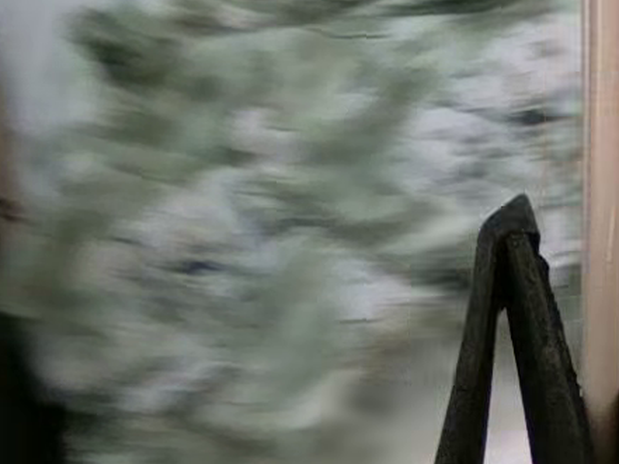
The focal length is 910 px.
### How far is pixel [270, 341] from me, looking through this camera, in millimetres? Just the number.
401

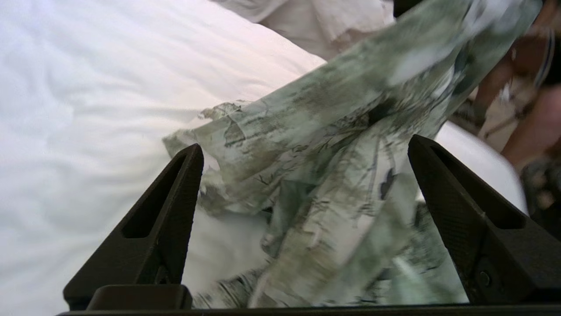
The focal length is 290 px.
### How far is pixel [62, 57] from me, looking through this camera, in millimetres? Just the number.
393

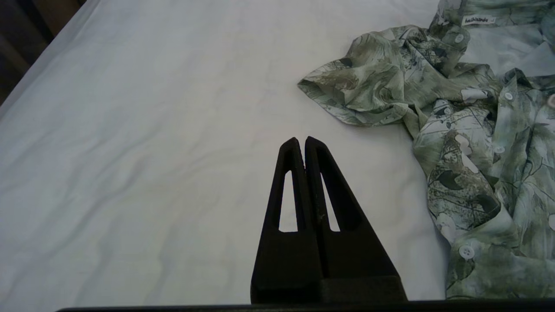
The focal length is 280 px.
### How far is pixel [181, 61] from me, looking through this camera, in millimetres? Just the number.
437

